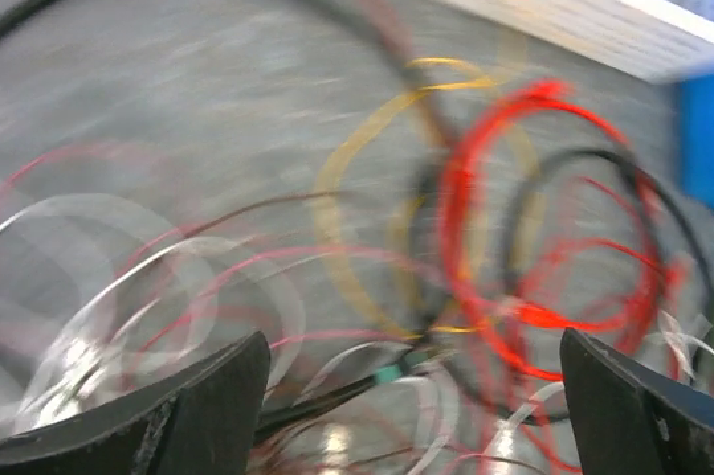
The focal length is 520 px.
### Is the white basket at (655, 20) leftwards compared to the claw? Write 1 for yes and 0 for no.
0

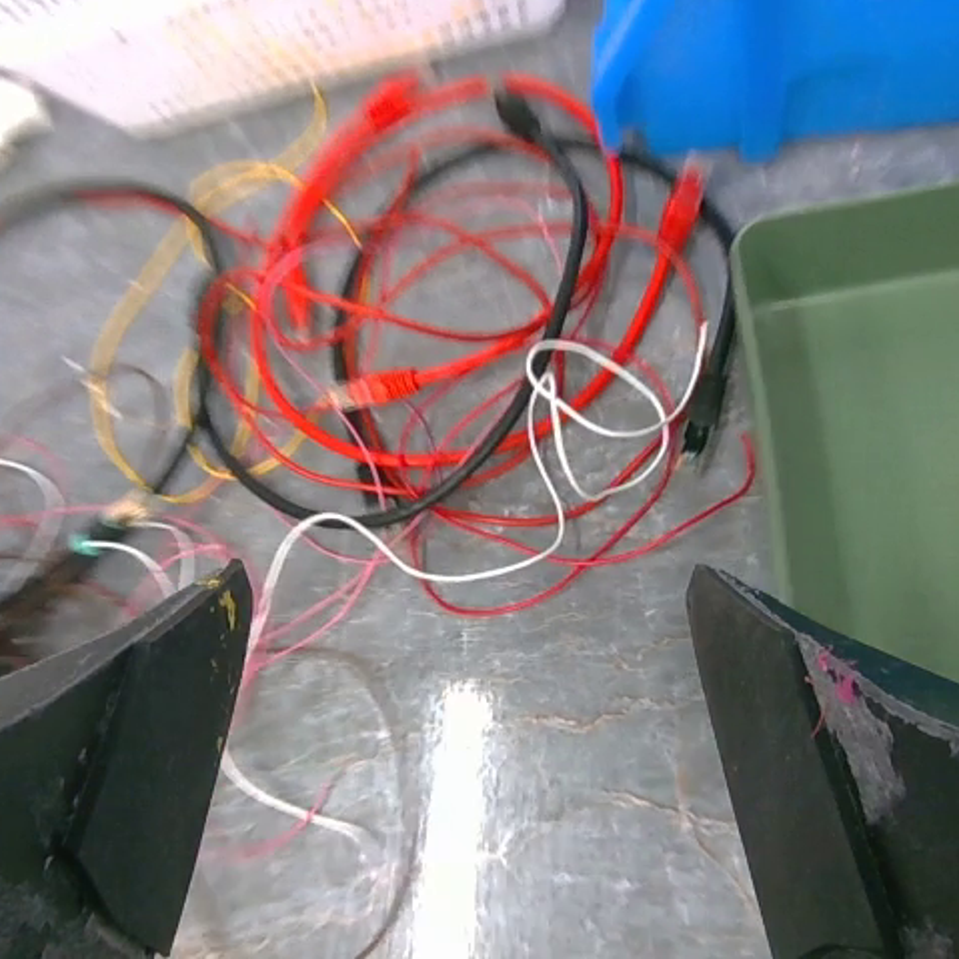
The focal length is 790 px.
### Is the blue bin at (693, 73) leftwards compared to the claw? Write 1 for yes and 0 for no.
0

